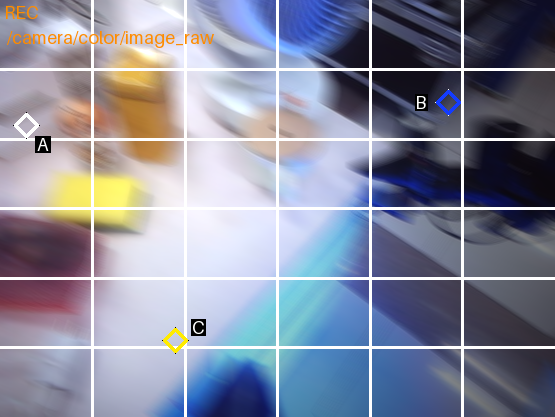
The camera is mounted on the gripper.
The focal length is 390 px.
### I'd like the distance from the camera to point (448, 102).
67.0 in

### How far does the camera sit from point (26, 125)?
22.1 in

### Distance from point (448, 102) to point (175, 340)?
64.1 in

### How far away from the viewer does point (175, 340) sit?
17.0 in

